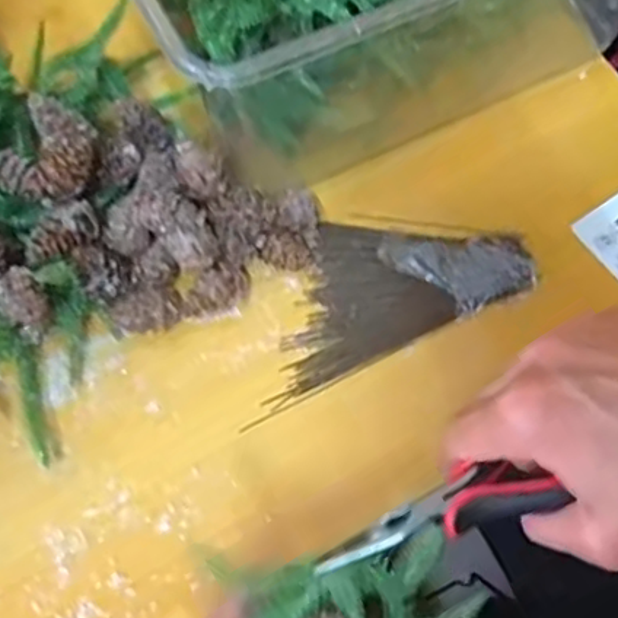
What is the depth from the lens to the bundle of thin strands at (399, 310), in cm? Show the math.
Edges: (266, 403), (536, 270)
True size across the line of sight ≈ 16.3 cm
Size in pixels = √((536 - 266)² + (403 - 270)²) = 301 px
Focal length ≈ 810 px
Depth = focal length × true size / size in pixels = 810 × 16.3 / 301 = 43.9 cm
